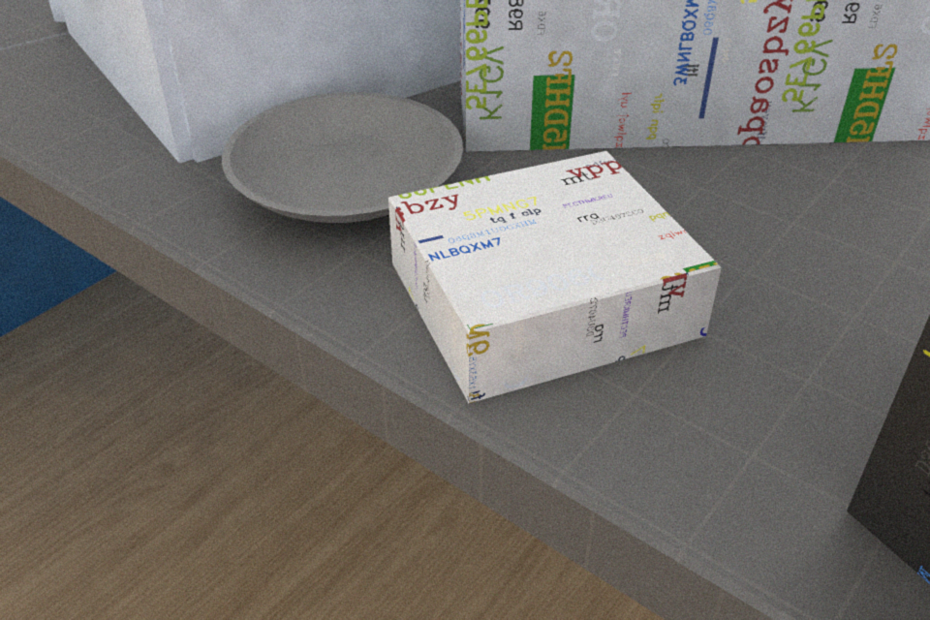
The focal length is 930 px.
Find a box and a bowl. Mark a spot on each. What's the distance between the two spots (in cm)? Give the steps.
Box: pixel (548, 272), depth ≈ 27.4 cm
Bowl: pixel (340, 155), depth ≈ 37.2 cm
Offset in the image plane ≈ 9.0 cm
Depth offset = 37.2 − 27.4 = 9.8 cm
Straight-line distance = √(offset in the image plane² + depth offset²) = √(9.0² + 9.8²) = 13.3 cm
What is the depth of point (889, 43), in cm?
35.8
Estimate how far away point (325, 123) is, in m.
0.38
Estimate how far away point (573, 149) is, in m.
0.38
